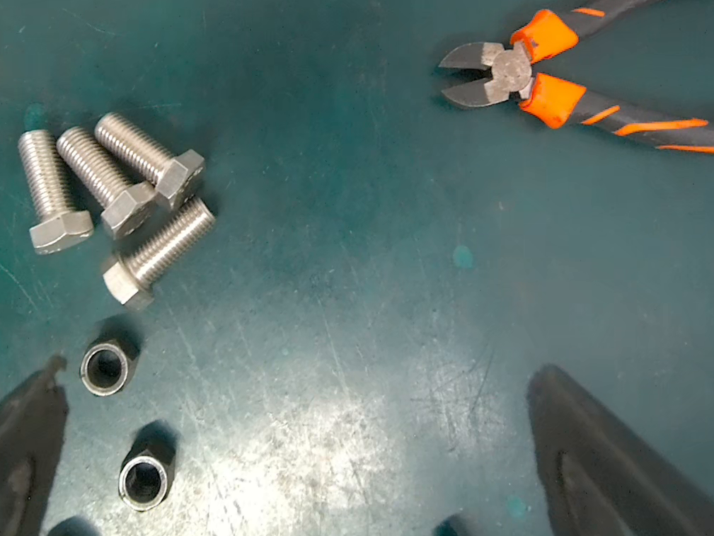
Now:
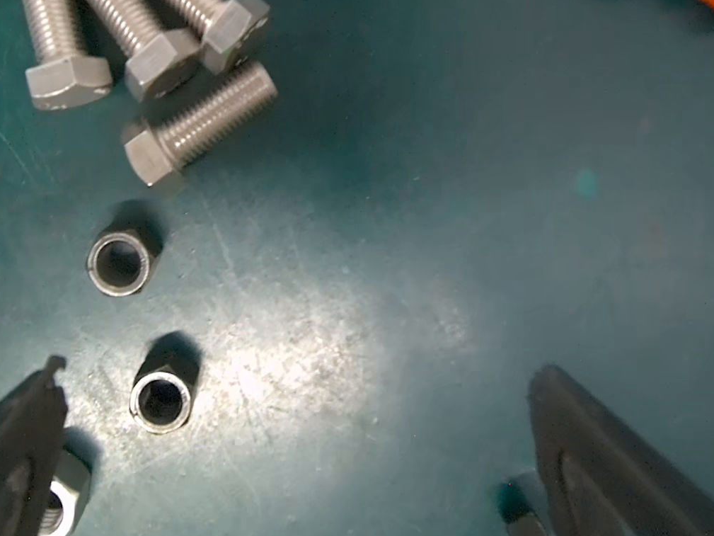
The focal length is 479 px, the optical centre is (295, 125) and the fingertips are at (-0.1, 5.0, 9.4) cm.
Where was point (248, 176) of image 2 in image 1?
[202, 285]
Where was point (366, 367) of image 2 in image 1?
[310, 433]
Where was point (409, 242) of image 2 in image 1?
[332, 323]
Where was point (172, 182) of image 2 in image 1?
[141, 298]
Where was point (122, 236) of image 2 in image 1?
[107, 345]
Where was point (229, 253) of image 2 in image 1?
[192, 349]
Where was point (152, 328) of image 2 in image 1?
[134, 421]
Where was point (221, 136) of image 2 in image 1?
[175, 257]
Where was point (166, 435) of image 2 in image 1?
[150, 512]
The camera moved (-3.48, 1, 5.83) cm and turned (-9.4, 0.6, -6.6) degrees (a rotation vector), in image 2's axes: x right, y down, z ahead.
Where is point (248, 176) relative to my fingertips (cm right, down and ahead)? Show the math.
In image 1: (202, 285)
Lens distortion: small
Without the rotation = (202, 285) rotated by (9.4, -0.6, 6.6) degrees = (188, 190)
Parallax in x = 188 - 248 = -60 px
Pixels from centre = 188 - 295 = -107 px
Depth = (focal length · move right - pixels from centre · move ahead) / parallax = (479 · (-3.48) - (-107) · 5.83) / (-60) = (-1666.92 - (-623.81)) / (-60) = -1043.11 / (-60) = 17.4 cm
Right of the camera = (x - centre x) · depth / focal length = (248 - 295) · 17.4 / 479 = -1.7 cm
Down from the camera = (y - centre y) · depth / focal length = (176 - 125) · 17.4 / 479 = 1.9 cm
From the fingertips = (right, down, depth) - fingertips = (-1.7, 1.9, 17.4) - (-0.1, 5.0, 9.4) = (-1.6, -3.1, 8.0) cm
Between the fingers? no
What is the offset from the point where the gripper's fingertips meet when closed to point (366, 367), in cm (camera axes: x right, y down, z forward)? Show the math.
In image 1: (310, 433)
Lens distortion: small
Without the rotation = (310, 433) rotated by (9.4, -0.6, 6.6) degrees = (276, 331)
Parallax in x = 276 - 366 = -90 px
Pixels from centre = 276 - 295 = -19 px
Depth = (focal length · move right - pixels from centre · move ahead) / parallax = (479 · (-3.48) - (-19) · 5.83) / (-90) = (-1666.92 - (-110.77)) / (-90) = -1556.15 / (-90) = 17.3 cm
Right of the camera ≈ 2.5 cm
Down from the camera ≈ 8.2 cm
From the fingertips = (right, down, depth) - fingertips = (2.5, 8.2, 17.3) - (-0.1, 5.0, 9.4) = (2.6, 3.2, 7.9) cm
Between the fingers? no
